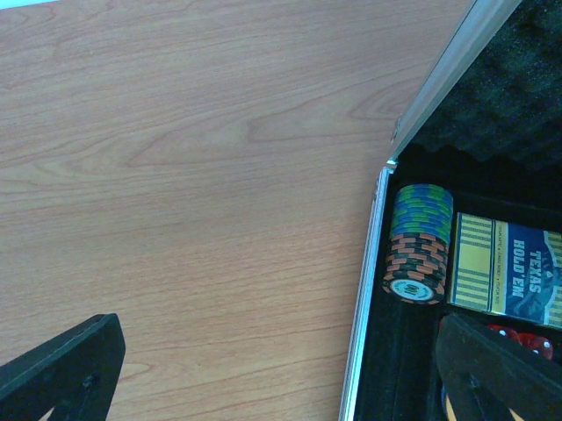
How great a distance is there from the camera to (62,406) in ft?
0.259

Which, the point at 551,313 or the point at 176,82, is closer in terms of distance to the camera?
the point at 551,313

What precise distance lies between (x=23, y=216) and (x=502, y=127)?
359 mm

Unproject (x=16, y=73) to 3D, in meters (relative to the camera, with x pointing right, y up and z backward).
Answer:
(-0.259, 0.138, -0.336)

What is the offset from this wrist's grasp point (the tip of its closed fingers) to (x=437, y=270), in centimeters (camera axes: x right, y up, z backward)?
(10.0, -0.2, -11.9)

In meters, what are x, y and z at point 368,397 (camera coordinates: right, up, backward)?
(0.059, -0.120, -0.220)

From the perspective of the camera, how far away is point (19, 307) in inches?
10.27

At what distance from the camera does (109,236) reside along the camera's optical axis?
276 millimetres

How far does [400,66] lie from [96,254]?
314 millimetres

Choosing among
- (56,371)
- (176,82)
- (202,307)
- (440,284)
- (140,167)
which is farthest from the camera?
(176,82)

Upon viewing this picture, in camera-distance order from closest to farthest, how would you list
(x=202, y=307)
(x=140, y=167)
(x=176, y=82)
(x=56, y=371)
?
(x=56, y=371), (x=202, y=307), (x=140, y=167), (x=176, y=82)

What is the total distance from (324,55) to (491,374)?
313 millimetres

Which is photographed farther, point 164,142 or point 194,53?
point 194,53

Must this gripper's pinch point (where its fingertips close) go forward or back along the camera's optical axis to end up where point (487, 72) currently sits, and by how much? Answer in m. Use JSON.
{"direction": "forward", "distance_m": 0.065}

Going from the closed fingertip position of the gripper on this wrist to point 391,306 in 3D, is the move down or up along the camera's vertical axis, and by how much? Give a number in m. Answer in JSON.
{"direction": "down", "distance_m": 0.032}

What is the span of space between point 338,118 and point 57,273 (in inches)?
10.40

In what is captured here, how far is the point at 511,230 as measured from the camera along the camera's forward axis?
0.778ft

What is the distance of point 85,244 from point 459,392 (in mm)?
277

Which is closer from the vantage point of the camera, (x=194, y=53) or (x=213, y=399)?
(x=213, y=399)

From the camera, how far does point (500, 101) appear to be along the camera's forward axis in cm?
17.6

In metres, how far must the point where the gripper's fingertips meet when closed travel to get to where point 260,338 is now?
0.162

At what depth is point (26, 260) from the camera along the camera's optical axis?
0.895ft

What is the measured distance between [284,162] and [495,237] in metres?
0.166

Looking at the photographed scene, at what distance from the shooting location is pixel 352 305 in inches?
9.87

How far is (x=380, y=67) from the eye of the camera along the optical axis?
1.044 feet

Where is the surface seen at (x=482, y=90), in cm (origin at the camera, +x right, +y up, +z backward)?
(10.4, 6.2, -17.2)

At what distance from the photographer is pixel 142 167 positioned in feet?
0.968
